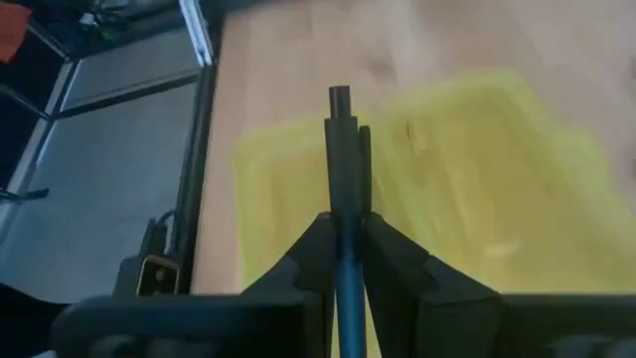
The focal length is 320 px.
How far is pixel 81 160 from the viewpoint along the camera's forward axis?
5.170 feet

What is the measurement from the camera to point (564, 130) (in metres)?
0.280

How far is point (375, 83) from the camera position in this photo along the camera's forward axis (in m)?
0.365

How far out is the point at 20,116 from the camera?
64.87 inches

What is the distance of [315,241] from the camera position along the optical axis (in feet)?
0.270

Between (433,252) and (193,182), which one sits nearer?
(433,252)

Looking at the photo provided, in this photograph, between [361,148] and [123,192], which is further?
[123,192]

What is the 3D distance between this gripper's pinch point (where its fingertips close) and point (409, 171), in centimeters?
20.9

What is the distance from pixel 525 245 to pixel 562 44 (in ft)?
0.730

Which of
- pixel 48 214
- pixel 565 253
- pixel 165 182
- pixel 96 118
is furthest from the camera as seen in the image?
pixel 96 118

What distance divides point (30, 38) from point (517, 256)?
2389mm

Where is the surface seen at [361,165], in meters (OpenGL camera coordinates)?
(0.013, 0.004, -0.098)

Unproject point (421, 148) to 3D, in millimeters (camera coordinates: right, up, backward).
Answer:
(101, 29, -310)

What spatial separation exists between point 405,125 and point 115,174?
4.996 ft

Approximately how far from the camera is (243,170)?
1.131 ft

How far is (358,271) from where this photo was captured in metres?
0.100

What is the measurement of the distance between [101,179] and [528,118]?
66.26 inches

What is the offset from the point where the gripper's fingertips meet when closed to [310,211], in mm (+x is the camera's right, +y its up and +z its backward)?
(-17, -13, -196)

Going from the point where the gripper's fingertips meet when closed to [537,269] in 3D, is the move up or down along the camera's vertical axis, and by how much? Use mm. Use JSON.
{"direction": "down", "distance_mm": 50}

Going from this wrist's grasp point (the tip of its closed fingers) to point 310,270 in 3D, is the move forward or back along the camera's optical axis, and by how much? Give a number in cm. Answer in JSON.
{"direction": "back", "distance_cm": 4.2}

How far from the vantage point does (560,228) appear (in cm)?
24.8

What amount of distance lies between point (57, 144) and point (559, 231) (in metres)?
2.124

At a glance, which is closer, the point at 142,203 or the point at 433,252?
the point at 433,252

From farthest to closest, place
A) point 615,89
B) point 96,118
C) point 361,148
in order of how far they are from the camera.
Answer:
point 96,118 → point 615,89 → point 361,148

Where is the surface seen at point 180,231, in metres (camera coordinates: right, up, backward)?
(-0.140, -0.054, -0.330)

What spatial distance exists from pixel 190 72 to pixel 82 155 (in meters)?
0.677

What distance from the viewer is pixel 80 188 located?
1490 mm
